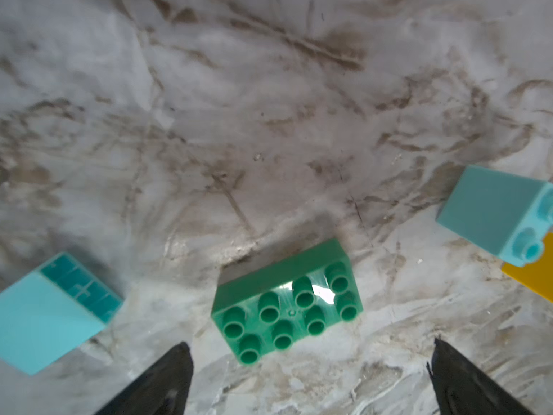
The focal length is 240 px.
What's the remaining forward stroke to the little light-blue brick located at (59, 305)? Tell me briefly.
Estimated 0.8 cm.
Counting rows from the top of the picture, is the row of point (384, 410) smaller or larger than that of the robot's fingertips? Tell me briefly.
The row number is larger for point (384, 410).
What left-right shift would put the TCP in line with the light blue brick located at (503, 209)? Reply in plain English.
Roughly 8.3 cm to the right for the light blue brick located at (503, 209).
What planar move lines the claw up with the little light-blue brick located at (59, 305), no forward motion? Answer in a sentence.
It needs 9.9 cm to the left and 1.6 cm up.
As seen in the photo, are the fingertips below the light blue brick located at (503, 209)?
Yes.
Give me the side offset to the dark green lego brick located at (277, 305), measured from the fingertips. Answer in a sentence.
My estimate is 1.5 cm to the left.
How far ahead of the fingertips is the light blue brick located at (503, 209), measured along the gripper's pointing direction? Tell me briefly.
Estimated 3.3 cm.
